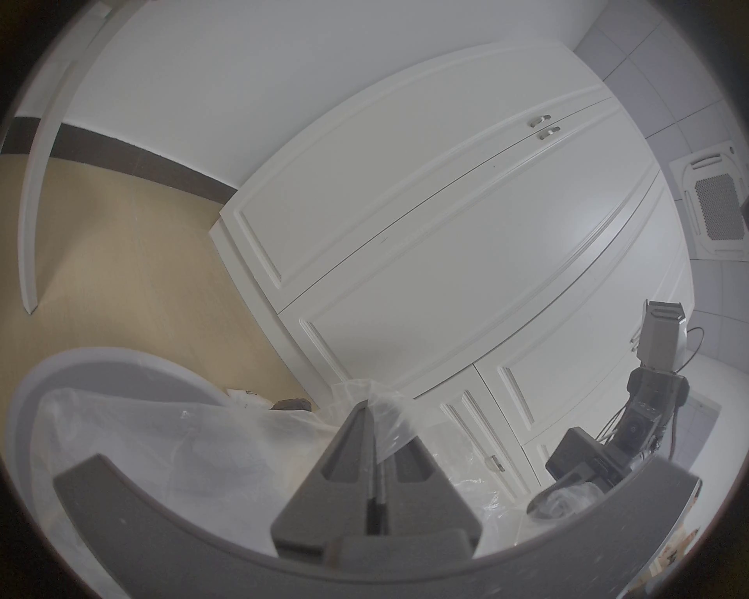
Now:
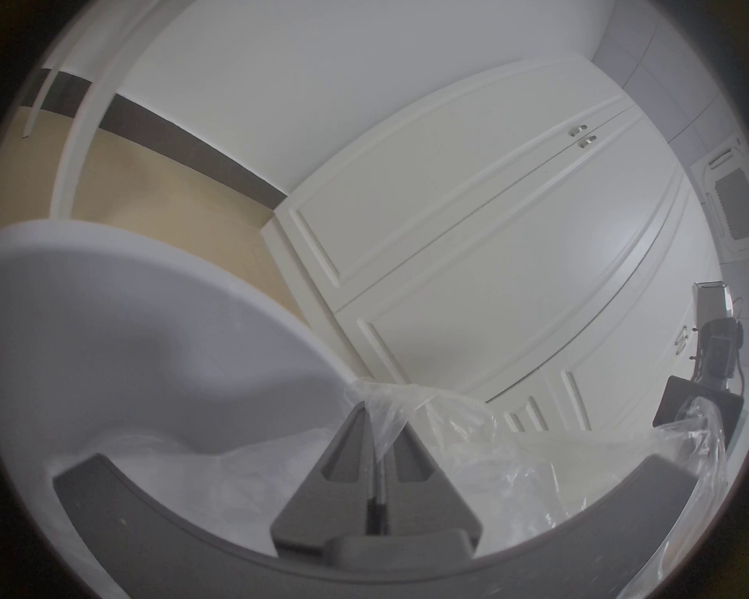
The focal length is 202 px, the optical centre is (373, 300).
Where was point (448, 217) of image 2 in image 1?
[383, 217]
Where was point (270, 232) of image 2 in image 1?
[217, 233]
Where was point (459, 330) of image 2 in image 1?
[393, 329]
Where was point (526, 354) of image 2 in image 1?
[460, 351]
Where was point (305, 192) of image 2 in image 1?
[247, 192]
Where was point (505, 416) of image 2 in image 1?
[442, 407]
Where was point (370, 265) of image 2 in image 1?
[308, 267]
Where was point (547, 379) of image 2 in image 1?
[483, 374]
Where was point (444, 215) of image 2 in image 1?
[379, 215]
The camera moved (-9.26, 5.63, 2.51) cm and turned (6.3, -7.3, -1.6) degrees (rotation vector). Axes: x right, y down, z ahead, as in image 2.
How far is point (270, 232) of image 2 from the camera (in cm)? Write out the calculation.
Same point in image 1: (217, 233)
Lens distortion: too large to triangulate
Depth ≈ 60.3 cm
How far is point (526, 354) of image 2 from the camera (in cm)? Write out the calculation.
Same point in image 1: (460, 351)
Lens distortion: too large to triangulate
Depth ≈ 40.1 cm
